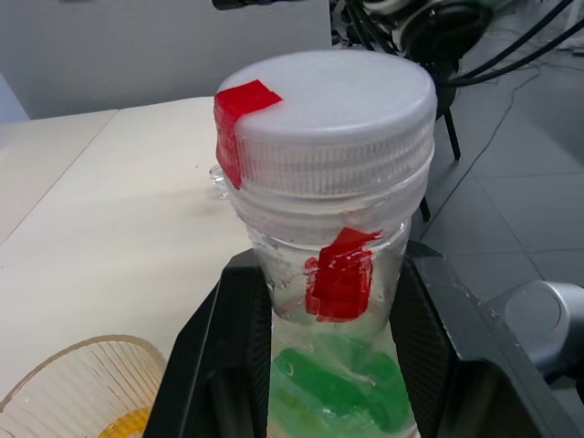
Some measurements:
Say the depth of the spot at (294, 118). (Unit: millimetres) roughly 55 millimetres
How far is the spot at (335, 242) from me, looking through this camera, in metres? roughly 0.061 metres
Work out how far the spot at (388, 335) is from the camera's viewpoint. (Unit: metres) roughly 0.086 metres
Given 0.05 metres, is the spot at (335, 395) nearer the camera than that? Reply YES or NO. NO
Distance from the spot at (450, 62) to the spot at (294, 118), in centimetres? roughly 24.9 centimetres
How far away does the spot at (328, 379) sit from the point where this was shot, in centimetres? roughly 9.1 centimetres
